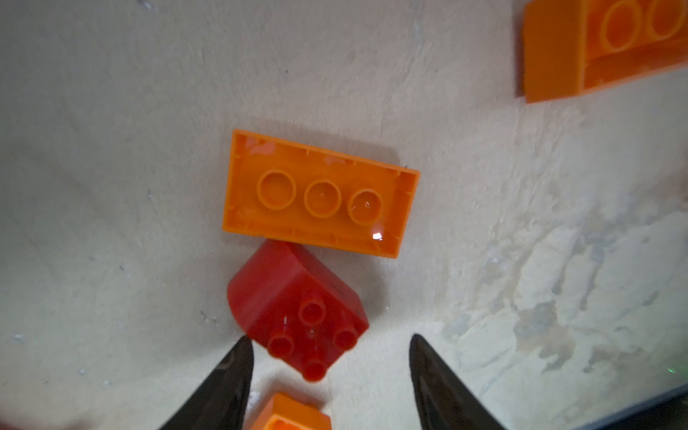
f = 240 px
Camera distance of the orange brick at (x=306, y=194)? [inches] 3.2 in
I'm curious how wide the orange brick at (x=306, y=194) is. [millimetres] 31 mm
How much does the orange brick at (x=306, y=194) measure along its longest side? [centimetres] 6.3 cm
